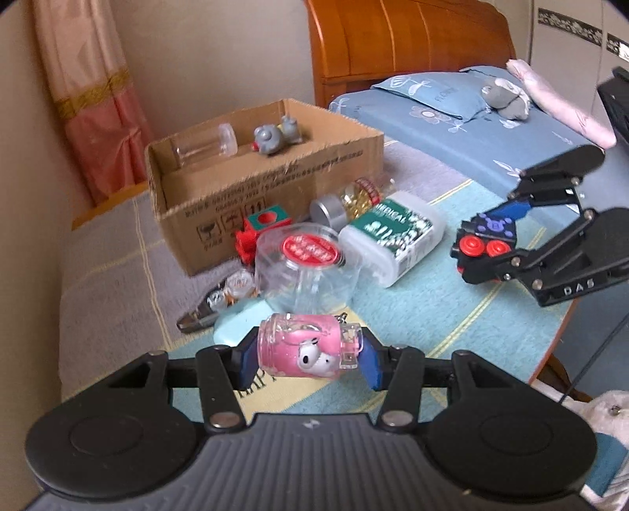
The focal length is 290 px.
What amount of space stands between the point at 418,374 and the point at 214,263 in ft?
0.75

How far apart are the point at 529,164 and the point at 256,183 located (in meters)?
0.76

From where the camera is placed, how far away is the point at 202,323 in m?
0.22

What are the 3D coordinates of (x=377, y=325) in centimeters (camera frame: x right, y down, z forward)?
(5.1, 4.8, 22.1)

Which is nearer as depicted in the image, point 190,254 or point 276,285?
point 276,285

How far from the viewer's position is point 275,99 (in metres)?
1.07

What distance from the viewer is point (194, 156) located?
400mm

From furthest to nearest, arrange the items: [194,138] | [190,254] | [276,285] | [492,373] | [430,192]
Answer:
[194,138] → [430,192] → [190,254] → [276,285] → [492,373]

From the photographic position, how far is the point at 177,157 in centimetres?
39.4

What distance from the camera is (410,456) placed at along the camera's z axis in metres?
0.05

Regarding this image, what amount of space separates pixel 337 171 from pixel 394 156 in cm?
16.8

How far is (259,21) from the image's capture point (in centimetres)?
80.5

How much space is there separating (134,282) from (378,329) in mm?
245

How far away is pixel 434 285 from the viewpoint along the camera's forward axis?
24.1 cm

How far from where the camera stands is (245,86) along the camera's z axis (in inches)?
38.05

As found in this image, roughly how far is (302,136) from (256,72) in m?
0.77

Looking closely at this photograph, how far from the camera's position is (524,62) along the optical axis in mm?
974

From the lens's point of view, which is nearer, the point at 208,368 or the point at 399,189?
the point at 208,368

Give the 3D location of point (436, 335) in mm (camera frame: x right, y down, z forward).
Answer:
(96, 55, 208)

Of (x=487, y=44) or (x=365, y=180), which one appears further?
(x=487, y=44)

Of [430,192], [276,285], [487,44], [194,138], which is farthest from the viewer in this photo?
[487,44]

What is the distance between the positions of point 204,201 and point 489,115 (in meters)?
1.09

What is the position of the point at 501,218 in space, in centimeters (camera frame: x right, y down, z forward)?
(16.0, -3.8, 20.9)
